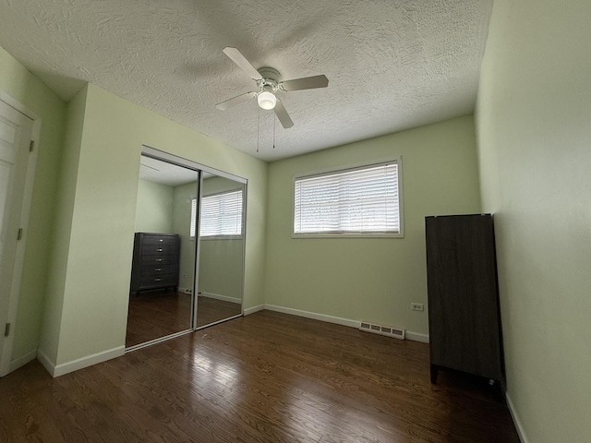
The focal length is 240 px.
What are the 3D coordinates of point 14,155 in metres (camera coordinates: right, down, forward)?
(-2.43, -0.57, 2.09)

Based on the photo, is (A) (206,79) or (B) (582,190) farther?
(A) (206,79)

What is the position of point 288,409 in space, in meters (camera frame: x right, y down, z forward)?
(-0.05, 1.32, 1.70)

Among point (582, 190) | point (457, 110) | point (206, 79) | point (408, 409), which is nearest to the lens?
point (582, 190)

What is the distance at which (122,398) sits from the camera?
1798 millimetres

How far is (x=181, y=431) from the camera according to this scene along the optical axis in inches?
58.9

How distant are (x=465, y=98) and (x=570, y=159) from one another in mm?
2244

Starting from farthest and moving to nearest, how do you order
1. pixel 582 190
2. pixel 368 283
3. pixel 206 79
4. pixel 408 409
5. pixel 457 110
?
pixel 368 283 → pixel 457 110 → pixel 206 79 → pixel 408 409 → pixel 582 190

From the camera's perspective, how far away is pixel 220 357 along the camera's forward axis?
246cm

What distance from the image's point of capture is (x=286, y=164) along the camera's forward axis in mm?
4332

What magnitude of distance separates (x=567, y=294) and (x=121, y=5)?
2768mm

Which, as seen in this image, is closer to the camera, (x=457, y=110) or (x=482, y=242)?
(x=482, y=242)

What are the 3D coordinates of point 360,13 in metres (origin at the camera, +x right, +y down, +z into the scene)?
(0.43, -1.39, 1.62)

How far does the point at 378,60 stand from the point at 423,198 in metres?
1.75

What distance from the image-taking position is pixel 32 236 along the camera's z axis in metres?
2.28

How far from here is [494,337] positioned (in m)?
1.86

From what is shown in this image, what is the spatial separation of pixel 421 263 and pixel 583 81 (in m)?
2.57

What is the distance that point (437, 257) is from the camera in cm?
215

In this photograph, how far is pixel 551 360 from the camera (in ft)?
3.29

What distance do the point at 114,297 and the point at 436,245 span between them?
314cm

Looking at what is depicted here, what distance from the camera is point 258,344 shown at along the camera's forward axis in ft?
9.07

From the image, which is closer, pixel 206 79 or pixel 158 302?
pixel 206 79

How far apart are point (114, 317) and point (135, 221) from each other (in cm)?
99
